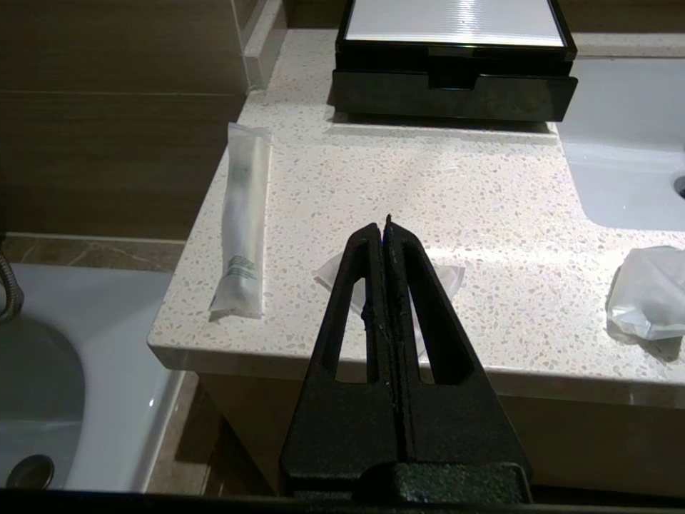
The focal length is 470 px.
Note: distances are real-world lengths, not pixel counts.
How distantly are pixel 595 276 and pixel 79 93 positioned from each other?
54.7cm

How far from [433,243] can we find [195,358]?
191 mm

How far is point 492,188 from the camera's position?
1.287 ft

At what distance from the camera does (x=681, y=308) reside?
0.27 metres

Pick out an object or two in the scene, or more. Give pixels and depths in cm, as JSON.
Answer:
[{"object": "long narrow translucent packet", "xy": [241, 221], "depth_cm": 35.4}]

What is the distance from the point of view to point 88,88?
0.51 m

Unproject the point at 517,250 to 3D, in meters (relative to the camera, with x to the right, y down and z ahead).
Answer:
(0.131, -0.005, 0.347)

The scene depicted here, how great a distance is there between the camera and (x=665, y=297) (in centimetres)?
27.9

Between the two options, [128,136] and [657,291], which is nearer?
[657,291]

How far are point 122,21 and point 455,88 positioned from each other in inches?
12.83

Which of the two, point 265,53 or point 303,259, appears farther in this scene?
point 265,53

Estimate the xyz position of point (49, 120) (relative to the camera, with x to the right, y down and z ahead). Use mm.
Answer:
(-350, -163, 553)

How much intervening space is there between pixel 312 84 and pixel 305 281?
0.27 m

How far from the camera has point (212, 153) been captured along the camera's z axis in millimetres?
568

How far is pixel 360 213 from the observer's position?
378 millimetres

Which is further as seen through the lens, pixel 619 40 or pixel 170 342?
pixel 619 40

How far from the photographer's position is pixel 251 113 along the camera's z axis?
474 mm

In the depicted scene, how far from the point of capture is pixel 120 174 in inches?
24.04
